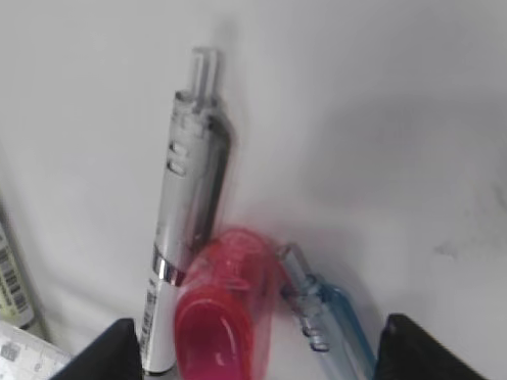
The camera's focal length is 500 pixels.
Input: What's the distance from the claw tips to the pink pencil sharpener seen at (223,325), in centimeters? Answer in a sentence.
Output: From the fingertips, the distance to the pink pencil sharpener seen at (223,325) comes to 1.2 cm.
